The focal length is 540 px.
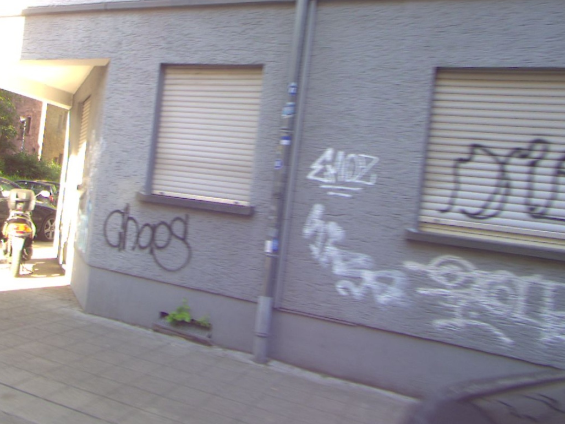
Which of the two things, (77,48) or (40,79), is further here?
(40,79)

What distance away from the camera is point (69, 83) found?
28.6 ft

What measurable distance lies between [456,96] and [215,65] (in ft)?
7.46

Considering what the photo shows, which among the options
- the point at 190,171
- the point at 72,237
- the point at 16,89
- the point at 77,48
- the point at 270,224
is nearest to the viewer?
the point at 270,224

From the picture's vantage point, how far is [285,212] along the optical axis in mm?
5177

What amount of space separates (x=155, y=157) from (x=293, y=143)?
1.56 m

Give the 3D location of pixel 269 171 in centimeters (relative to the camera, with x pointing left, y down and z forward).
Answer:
(13, -38, 524)

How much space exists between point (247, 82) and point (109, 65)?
166 centimetres

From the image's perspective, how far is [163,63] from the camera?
5627 mm

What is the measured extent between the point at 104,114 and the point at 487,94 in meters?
3.85

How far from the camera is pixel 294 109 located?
16.8 feet

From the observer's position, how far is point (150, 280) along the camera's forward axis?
560 centimetres

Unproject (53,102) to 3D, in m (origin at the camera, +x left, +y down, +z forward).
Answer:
(4.16, -1.92, 9.33)

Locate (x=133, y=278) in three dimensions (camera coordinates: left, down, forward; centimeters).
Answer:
(159, 68, 564)

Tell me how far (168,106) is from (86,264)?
2.06 metres

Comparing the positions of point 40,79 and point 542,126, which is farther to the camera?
point 40,79

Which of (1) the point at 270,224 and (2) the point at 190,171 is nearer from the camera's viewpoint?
(1) the point at 270,224

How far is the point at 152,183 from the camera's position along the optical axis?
5.70 m

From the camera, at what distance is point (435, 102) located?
16.1 ft

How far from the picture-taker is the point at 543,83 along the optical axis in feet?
15.7

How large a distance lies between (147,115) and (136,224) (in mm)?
1138

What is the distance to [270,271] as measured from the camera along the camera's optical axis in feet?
16.4

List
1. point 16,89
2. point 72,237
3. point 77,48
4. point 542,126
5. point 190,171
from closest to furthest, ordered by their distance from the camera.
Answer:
point 542,126 → point 190,171 → point 77,48 → point 72,237 → point 16,89
